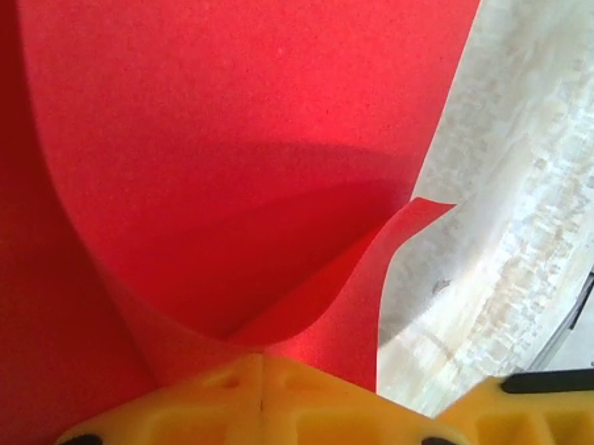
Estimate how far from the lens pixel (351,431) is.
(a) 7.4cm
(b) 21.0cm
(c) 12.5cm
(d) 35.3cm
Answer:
a
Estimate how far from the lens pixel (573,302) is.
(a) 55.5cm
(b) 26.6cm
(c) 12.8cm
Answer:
a
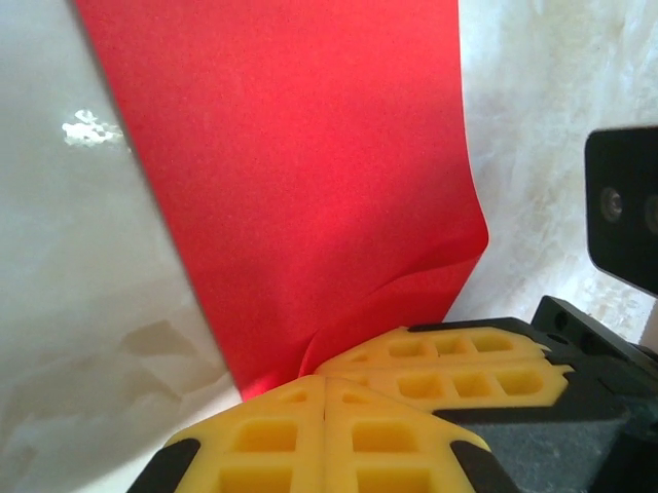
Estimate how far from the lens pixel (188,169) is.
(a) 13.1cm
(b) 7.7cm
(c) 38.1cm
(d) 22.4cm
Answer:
b
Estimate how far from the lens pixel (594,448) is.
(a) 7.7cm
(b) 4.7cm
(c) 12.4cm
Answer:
a
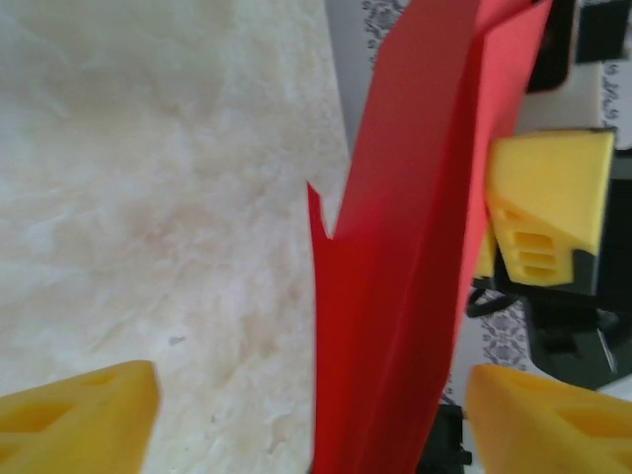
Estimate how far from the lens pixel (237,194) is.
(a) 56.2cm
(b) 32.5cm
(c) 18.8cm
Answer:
b
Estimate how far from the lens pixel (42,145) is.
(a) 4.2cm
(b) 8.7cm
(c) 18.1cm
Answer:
c
